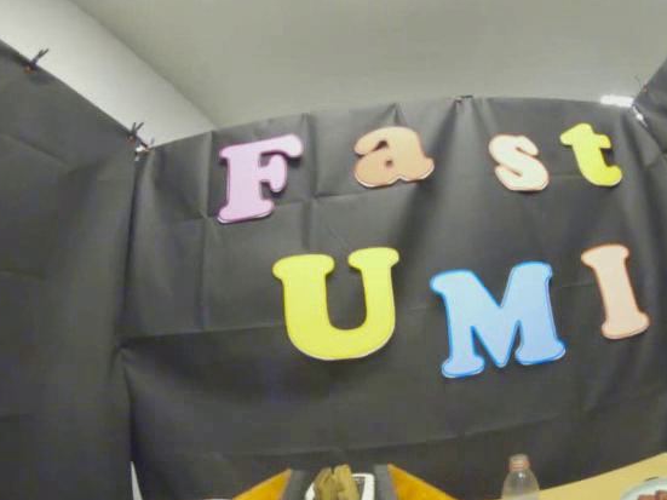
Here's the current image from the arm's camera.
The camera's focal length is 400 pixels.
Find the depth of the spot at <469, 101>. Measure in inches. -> 49.8
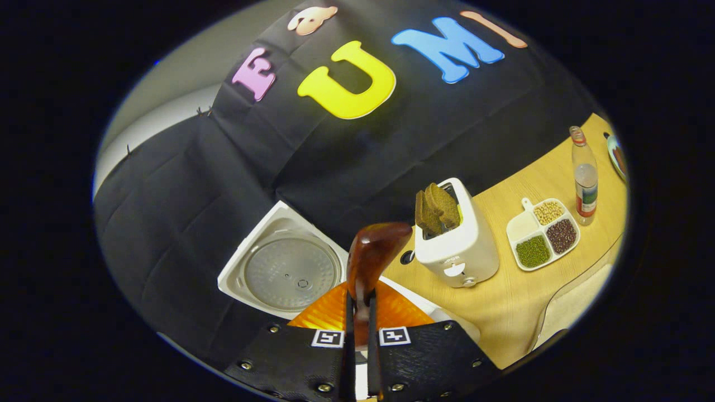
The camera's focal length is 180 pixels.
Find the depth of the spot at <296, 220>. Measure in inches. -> 11.8
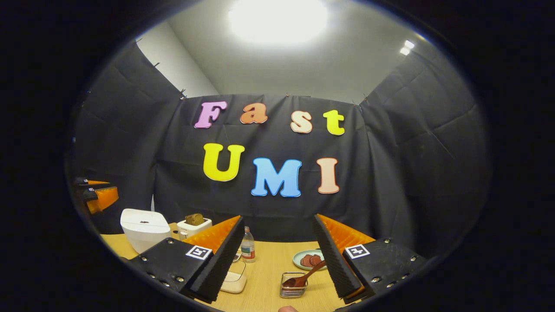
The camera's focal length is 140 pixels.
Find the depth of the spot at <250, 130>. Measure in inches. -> 42.7
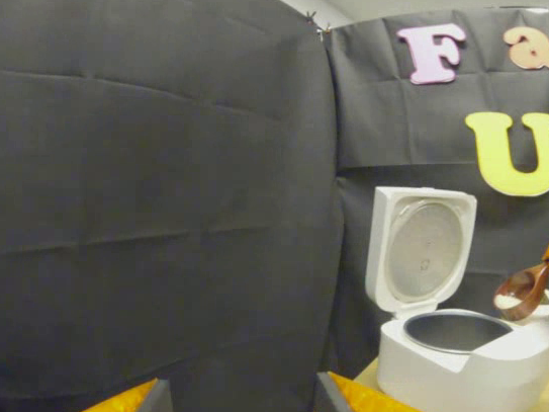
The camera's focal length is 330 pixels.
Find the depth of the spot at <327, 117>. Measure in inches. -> 52.3
